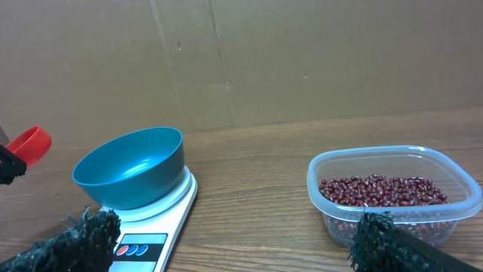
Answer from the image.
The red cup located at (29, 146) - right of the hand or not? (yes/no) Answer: No
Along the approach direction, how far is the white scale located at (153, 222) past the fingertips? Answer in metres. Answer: Still 0.189 metres.
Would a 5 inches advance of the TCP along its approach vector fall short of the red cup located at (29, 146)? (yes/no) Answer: Yes
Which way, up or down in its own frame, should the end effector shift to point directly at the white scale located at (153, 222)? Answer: Shift down.
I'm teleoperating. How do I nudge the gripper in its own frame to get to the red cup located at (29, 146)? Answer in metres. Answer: It's 0.269 metres left, 0.071 metres down and 0.200 metres forward in the gripper's frame.
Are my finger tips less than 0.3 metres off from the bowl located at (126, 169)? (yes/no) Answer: No
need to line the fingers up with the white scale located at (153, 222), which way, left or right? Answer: Should be left.
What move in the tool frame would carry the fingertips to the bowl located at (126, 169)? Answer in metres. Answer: In the end effector's own frame, reaching the bowl located at (126, 169) takes a move of 0.208 metres left, 0.171 metres down and 0.305 metres forward.
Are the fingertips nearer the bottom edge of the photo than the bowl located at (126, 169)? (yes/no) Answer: Yes.
